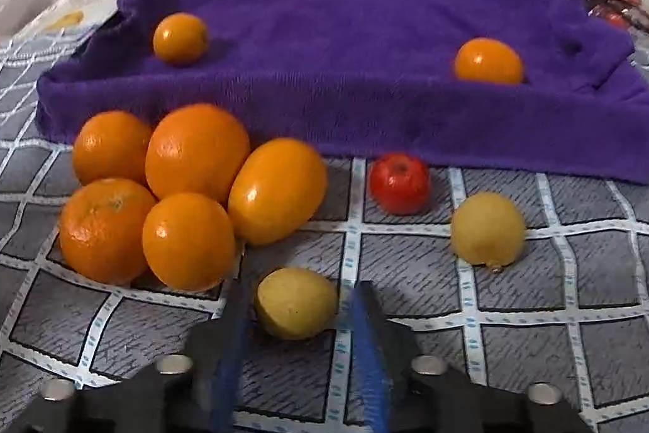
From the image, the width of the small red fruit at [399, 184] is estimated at 23 mm.
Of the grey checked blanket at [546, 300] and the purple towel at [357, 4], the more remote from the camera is the purple towel.
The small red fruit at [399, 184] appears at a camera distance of 139 mm.
